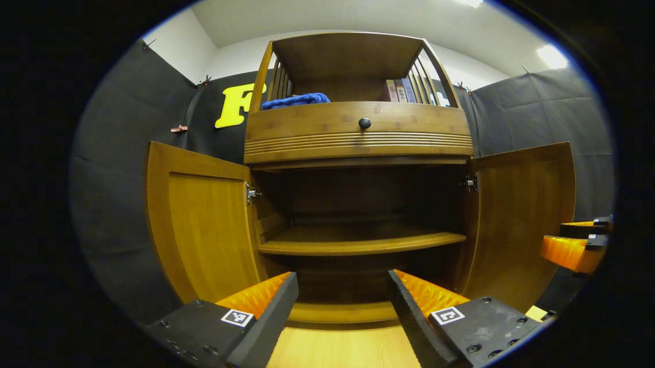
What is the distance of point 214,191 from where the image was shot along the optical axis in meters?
0.26

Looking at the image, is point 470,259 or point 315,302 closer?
point 470,259

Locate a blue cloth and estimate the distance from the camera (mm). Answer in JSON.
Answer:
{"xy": [294, 100], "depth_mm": 450}

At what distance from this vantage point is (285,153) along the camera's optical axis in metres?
0.40

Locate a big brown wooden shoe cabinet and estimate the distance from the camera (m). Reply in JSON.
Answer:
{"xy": [357, 146], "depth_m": 0.382}

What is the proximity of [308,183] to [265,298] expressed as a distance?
26.45 inches

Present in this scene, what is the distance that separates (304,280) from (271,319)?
0.74 m

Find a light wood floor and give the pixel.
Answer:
(346, 358)

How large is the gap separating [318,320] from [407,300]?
0.52 m

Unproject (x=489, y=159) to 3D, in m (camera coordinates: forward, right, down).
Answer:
(0.269, 0.337, -0.064)

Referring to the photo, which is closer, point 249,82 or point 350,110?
point 350,110

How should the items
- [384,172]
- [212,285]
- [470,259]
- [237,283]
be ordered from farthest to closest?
[384,172] > [470,259] > [237,283] > [212,285]

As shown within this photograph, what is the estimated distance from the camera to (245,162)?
0.40m

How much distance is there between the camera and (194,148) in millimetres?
817

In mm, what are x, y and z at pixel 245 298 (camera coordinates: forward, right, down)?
(88, -55, 84)

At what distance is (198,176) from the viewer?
0.22 m

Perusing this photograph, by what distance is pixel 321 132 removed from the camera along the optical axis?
39.3 centimetres

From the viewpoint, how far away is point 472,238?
0.32 meters

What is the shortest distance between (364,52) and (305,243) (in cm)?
82.4

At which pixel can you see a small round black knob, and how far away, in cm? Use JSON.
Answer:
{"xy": [365, 122], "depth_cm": 36.7}

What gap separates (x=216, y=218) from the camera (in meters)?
0.26
